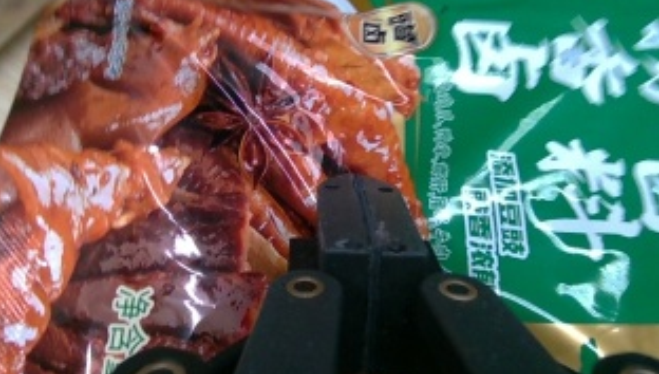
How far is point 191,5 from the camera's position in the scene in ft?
0.388

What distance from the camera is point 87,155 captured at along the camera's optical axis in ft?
0.339

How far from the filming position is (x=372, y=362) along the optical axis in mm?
78

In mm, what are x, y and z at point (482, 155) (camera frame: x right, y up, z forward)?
(39, 8, 120)

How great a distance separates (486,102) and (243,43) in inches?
2.58

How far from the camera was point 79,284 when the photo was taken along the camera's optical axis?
0.093m

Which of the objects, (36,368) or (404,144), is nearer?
(36,368)

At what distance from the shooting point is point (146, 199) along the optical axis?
0.100 metres

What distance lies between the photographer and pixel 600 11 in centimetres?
13.8

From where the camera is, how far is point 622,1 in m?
0.139

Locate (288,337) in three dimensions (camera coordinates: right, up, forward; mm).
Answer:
(-5, -19, 59)

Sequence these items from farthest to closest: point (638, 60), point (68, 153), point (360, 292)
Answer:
point (638, 60), point (68, 153), point (360, 292)

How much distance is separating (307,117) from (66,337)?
0.232 feet

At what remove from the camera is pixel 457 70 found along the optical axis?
125 millimetres

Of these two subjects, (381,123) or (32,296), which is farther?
(381,123)

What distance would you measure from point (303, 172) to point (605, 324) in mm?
81

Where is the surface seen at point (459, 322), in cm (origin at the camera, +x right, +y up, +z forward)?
(1.8, -1.9, 6.4)

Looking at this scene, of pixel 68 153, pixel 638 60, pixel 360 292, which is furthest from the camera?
pixel 638 60

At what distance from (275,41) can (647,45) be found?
0.109m

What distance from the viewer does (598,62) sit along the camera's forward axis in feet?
0.439

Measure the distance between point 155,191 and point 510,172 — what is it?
0.087m

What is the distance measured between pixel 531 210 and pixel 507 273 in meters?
0.018

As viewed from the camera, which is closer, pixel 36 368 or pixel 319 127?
pixel 36 368
